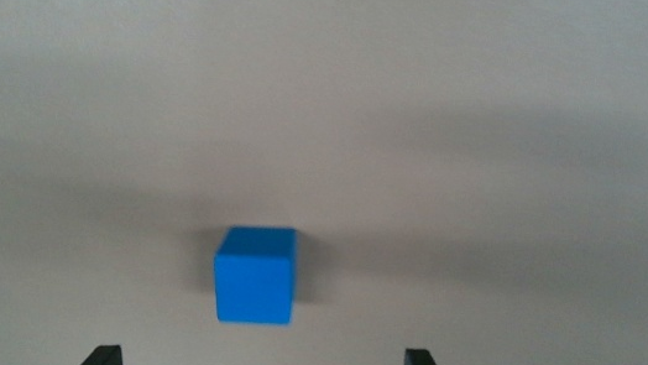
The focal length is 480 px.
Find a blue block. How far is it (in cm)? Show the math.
Position in the image: (256, 275)
Opposite edges: (252, 323), (257, 227)
Size in pixels = sqrt((257 - 252)**2 + (323 - 227)**2) = 96 px
Actual size ~ 6.6 cm
Depth = focal length * actual size / size in pixels = 480 * 6.6 / 96 = 33.0 cm
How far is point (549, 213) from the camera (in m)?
0.327
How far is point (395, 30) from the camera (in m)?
0.296
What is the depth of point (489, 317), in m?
0.356
